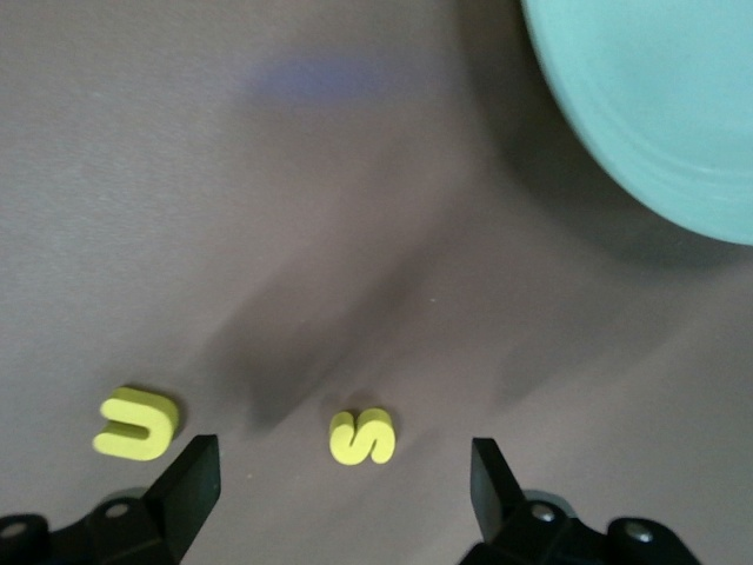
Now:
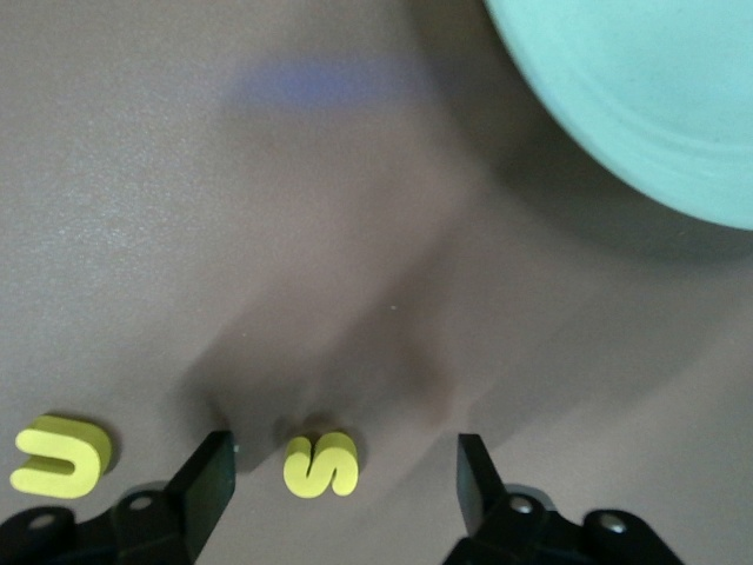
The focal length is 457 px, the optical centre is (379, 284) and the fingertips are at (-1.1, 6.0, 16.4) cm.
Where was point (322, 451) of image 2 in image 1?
[364, 424]
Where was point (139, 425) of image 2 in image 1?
[201, 398]
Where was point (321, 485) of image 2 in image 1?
[362, 454]
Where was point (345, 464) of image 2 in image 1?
[384, 436]
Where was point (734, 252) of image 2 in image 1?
[724, 261]
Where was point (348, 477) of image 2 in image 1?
[386, 447]
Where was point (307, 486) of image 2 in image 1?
[350, 455]
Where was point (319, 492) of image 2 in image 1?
[360, 460]
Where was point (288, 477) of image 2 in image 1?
[334, 446]
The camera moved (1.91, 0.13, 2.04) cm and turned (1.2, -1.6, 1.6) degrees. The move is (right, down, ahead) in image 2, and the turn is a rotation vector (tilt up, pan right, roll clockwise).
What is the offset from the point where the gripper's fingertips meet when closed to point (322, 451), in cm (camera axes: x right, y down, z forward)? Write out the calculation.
Same point in image 1: (364, 424)
Lens distortion: small
Without the rotation = (364, 424) rotated by (-1.2, 1.6, -1.6) degrees = (381, 435)
Disparity in x = 381 − 322 = 59 px
Pixels from centre = 381 − 379 = 2 px
Depth = (focal length × move right − pixels from centre × move ahead) / disparity = (457 × 1.91 − 2 × 2.04) / 59 = (872.87 − 4.08) / 59 = 868.79 / 59 = 14.7 cm
Right of the camera = (x − centre x) × depth / focal length = (322 − 379) × 14.7 / 457 = -1.8 cm
Down from the camera = (y − centre y) × depth / focal length = (451 − 284) × 14.7 / 457 = 5.4 cm
From the fingertips = (right, down, depth) − fingertips = (-1.8, 5.4, 14.7) − (-1.1, 6.0, 16.4) = (-0.7, -0.6, -1.7) cm
Would the fingertips close on that exact spot? yes
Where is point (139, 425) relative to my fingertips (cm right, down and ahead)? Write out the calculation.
Same point in image 1: (201, 398)
Lens distortion: small
Without the rotation = (201, 398) rotated by (-1.2, 1.6, -1.6) degrees = (218, 412)
Disparity in x = 218 − 139 = 79 px
Pixels from centre = 218 − 379 = -161 px
Depth = (focal length × move right − pixels from centre × move ahead) / disparity = (457 × 1.91 − (-161) × 2.04) / 79 = (872.87 − (-328.44)) / 79 = 1201.31 / 79 = 15.2 cm
Right of the camera = (x − centre x) × depth / focal length = (139 − 379) × 15.2 / 457 = -8.0 cm
Down from the camera = (y − centre y) × depth / focal length = (425 − 284) × 15.2 / 457 = 4.7 cm
From the fingertips = (right, down, depth) − fingertips = (-8.0, 4.7, 15.2) − (-1.1, 6.0, 16.4) = (-6.9, -1.3, -1.2) cm
Would the fingertips close on that exact spot? no
